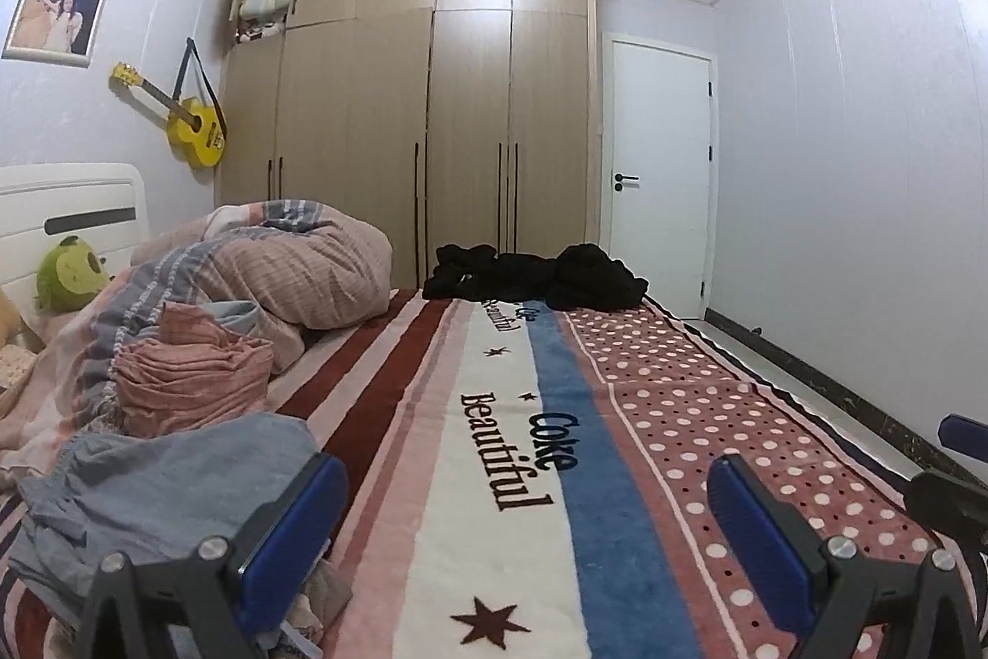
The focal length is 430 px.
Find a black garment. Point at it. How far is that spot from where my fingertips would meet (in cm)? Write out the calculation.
Where the fingertips would meet: at (527, 442), depth ≈ 13.1 cm
Black garment: at (583, 279), depth ≈ 114.4 cm
Forward = object depth - fingertip depth = 114.4 - 13.1 = 101.3 cm
Right of the fingertips ≈ 14.9 cm
Down from the fingertips ≈ -17.5 cm
Total distance = √(forward² + right² + down²) = √(101.3² + 14.9² + (-17.5)²) = 103.9 cm
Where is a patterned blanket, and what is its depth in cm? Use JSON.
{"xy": [552, 603], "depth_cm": 28.2}
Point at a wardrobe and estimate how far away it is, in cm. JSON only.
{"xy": [424, 93], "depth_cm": 189.8}
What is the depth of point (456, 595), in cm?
28.8
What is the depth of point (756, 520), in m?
0.08
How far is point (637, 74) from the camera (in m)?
2.49
